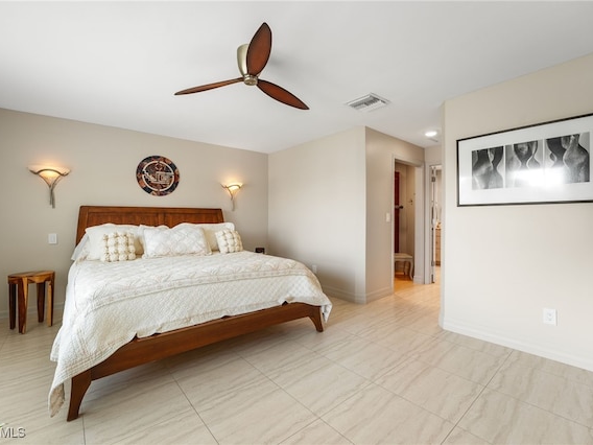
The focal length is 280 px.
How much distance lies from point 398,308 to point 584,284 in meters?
1.81

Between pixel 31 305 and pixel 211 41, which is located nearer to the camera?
pixel 211 41

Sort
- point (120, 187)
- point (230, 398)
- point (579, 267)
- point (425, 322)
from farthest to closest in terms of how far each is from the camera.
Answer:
point (120, 187) → point (425, 322) → point (579, 267) → point (230, 398)

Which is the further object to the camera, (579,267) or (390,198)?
(390,198)

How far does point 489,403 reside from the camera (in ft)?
6.10

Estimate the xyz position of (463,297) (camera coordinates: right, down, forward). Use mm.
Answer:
(1690, 760, 2957)

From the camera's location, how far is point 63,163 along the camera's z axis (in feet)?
11.3

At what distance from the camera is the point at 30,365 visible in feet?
7.22

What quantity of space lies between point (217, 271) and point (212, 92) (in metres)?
1.77

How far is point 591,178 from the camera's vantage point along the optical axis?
7.35 ft

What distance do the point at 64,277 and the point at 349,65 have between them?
4.02 m

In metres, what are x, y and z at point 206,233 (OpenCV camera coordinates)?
(-1.25, 0.15, 3.88)

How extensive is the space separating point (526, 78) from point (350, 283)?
287 centimetres

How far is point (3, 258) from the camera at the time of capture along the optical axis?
3117 millimetres

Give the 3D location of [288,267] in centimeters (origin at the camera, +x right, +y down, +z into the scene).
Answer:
(-8, 45, 282)

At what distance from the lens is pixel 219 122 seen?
12.1ft

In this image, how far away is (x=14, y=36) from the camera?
1914 millimetres

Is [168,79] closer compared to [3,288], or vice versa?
[168,79]

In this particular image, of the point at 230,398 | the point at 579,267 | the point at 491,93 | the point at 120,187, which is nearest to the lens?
the point at 230,398

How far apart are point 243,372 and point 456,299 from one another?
2.25m

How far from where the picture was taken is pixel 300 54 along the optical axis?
7.22 ft

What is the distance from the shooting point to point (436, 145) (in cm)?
479

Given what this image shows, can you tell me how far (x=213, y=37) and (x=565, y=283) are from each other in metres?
3.30
